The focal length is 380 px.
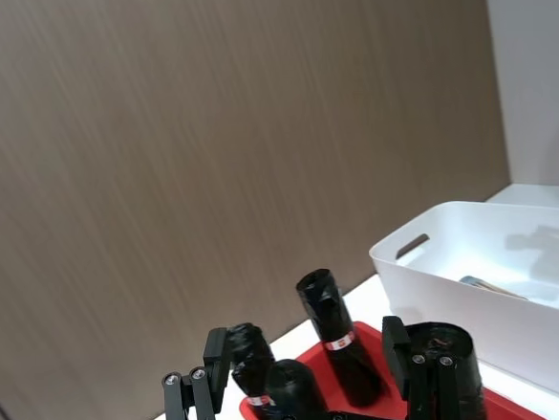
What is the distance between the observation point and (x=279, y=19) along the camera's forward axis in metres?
0.541

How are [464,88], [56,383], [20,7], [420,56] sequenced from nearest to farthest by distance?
[20,7], [56,383], [420,56], [464,88]

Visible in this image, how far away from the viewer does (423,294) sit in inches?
17.84

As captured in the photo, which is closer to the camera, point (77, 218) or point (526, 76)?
point (77, 218)

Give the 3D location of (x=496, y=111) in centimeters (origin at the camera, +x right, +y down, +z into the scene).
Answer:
(46.0, -20.9, 78.1)

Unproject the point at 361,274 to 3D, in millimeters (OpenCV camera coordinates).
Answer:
(147, 114, 668)

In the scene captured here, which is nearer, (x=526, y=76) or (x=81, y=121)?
(x=81, y=121)

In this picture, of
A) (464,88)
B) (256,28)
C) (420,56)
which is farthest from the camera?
(464,88)

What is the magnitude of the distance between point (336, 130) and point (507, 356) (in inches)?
15.30

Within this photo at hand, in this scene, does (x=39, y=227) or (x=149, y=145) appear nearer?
(x=39, y=227)

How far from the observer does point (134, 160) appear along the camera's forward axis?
0.475 metres

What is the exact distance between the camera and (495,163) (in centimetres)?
80.2

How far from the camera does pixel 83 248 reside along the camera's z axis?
45.7 centimetres

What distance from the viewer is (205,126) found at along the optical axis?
1.680ft

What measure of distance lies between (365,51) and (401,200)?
269 millimetres

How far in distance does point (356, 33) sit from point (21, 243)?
1.815 feet

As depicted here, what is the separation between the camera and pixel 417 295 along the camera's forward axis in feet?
1.533

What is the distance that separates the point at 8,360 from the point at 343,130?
54.1cm

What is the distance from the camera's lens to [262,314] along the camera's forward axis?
583mm

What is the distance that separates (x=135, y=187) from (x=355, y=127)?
359 mm

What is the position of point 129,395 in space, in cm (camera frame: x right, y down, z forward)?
(-19.7, 24.4, 49.6)

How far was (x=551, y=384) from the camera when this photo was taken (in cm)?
36.3

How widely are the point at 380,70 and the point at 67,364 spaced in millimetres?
626
